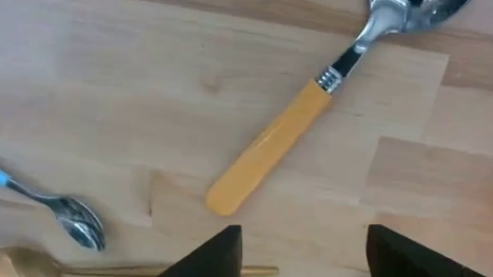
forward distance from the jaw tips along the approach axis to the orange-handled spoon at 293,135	74 millimetres
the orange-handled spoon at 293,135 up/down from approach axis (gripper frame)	Up: 18 millimetres
